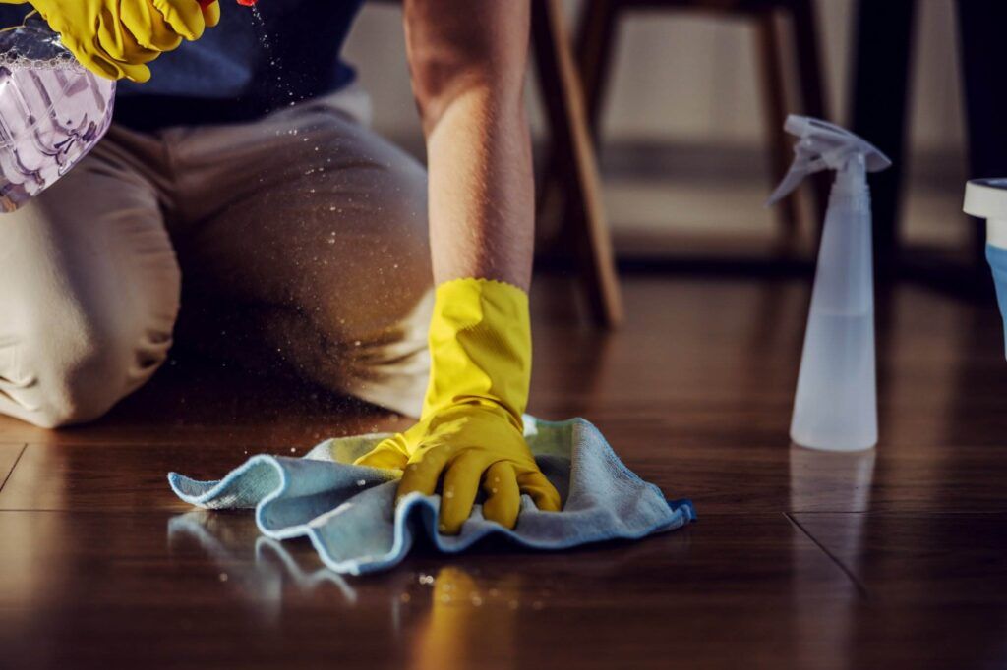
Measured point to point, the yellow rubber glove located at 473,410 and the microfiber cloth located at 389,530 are seventeen centimetres apart.
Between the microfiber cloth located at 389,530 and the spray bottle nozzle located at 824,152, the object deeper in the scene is the spray bottle nozzle.
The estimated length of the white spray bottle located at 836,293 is twenty-nine centimetres.
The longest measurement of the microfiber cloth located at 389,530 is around thirty-nine centimetres.
